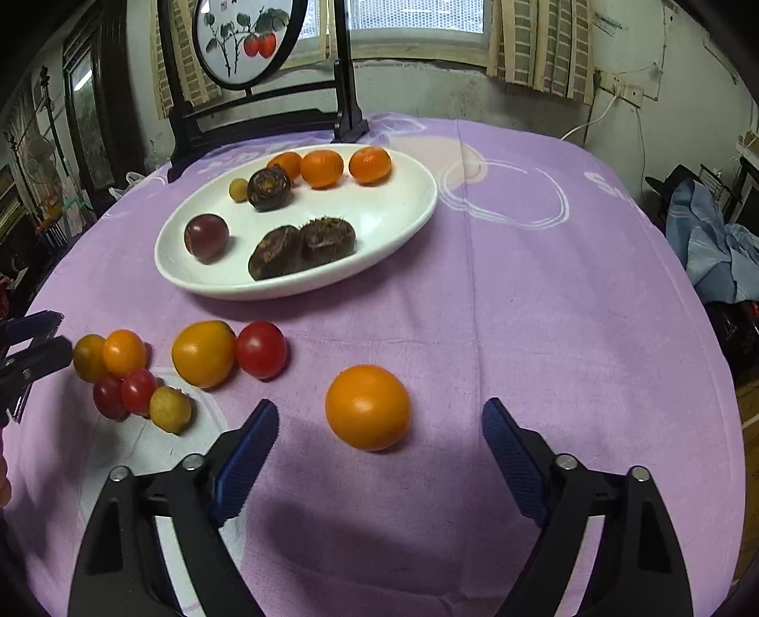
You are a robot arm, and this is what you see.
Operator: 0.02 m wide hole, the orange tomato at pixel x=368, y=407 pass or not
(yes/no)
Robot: No.
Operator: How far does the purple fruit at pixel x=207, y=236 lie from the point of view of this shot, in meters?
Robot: 0.191 m.
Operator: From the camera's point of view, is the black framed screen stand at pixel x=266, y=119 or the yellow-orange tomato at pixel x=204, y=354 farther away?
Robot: The black framed screen stand.
